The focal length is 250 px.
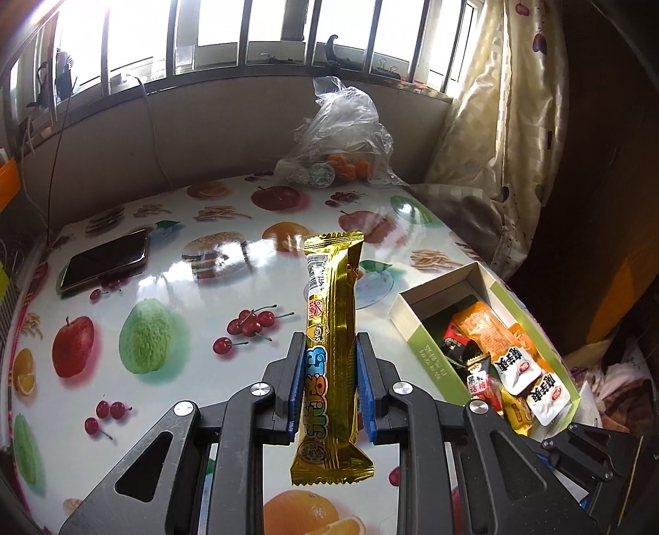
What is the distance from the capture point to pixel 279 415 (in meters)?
0.072

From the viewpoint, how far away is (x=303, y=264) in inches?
12.02

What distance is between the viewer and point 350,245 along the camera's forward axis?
0.140 meters

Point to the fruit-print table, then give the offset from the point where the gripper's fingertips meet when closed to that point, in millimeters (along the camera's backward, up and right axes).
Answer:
[165, 272], offset (-137, 40, -200)

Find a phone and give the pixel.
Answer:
(105,264)

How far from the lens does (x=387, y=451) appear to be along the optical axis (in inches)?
6.68

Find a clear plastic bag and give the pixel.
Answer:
[342, 140]

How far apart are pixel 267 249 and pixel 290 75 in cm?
37.4

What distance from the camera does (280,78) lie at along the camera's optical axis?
0.383 meters

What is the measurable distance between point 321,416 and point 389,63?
2.333 feet

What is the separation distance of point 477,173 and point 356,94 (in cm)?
47.8

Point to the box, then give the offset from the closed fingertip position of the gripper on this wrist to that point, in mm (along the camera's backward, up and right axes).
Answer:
[428, 346], offset (-80, -28, 92)

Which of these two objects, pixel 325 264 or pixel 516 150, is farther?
pixel 516 150

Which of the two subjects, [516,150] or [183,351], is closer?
[183,351]

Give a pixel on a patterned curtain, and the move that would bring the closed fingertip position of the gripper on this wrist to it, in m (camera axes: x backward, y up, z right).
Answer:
(507, 136), offset (-0.313, 0.387, 0.451)

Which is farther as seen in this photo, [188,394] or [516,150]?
[516,150]

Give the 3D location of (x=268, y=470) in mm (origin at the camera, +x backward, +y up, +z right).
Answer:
(-150, -150, -46)

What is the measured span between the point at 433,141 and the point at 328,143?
1.448 ft

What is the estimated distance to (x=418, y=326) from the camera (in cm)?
21.9

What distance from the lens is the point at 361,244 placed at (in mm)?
145

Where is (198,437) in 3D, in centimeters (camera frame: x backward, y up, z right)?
(-6.1, -5.1, -4.1)

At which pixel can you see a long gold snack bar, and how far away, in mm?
[332, 313], 116 mm

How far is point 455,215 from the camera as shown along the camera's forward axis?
23.18 inches
